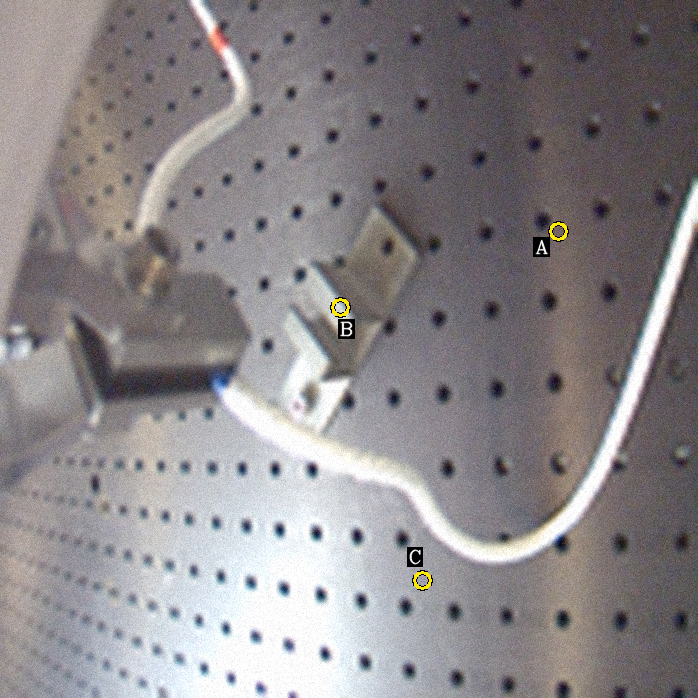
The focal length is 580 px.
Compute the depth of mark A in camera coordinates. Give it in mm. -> 212
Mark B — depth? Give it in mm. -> 237
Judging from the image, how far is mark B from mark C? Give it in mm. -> 98
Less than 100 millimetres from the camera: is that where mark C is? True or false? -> false
